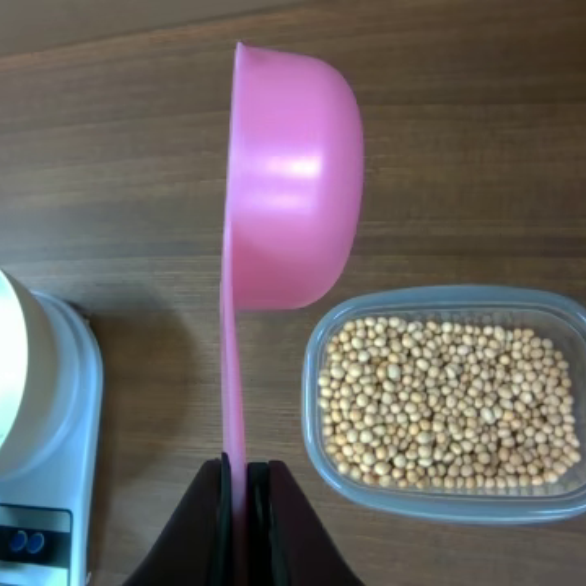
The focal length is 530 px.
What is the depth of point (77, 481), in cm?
36.7
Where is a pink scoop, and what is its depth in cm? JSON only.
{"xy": [297, 144], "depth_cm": 11.3}
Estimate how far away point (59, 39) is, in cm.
51.7
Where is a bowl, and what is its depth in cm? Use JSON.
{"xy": [467, 303], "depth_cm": 29.0}
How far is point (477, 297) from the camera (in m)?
0.287
